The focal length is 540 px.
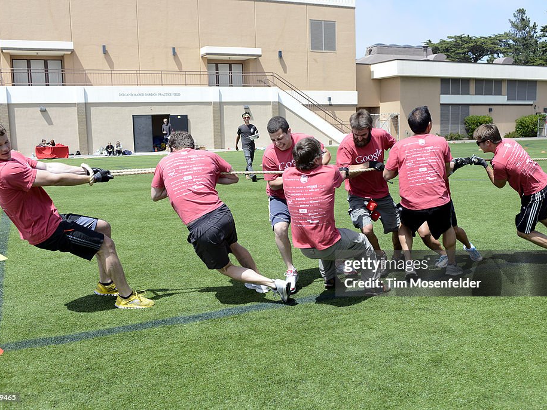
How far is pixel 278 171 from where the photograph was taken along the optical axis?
578 cm

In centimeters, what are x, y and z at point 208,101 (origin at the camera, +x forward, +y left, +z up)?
(3736, 450, 713)

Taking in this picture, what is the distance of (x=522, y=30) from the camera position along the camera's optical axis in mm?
75053

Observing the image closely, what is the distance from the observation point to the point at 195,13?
128 ft

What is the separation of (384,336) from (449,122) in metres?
47.2

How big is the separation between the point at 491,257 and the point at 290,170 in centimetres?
296

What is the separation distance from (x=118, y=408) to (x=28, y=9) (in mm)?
37711

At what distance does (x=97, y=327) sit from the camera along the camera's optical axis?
464 centimetres

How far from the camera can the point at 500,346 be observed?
3.96m

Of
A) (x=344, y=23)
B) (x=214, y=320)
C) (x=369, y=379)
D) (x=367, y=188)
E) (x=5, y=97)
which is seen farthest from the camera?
(x=344, y=23)

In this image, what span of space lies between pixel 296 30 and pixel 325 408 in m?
41.9

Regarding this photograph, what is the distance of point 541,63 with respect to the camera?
65.1 m

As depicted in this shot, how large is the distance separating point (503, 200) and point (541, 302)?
6180 mm

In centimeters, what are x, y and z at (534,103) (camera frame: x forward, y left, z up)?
(5196, -2517, 982)

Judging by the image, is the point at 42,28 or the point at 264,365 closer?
the point at 264,365

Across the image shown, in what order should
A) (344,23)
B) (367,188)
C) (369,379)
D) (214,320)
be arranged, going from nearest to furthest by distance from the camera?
1. (369,379)
2. (214,320)
3. (367,188)
4. (344,23)

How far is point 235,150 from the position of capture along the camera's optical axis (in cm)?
3685

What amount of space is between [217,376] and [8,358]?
163 centimetres

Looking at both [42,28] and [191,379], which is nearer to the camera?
[191,379]

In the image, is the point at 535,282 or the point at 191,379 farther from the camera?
the point at 535,282

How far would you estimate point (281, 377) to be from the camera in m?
3.61

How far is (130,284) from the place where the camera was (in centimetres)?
593

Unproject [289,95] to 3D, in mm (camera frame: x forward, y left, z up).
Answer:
(39902, -1193, 8103)
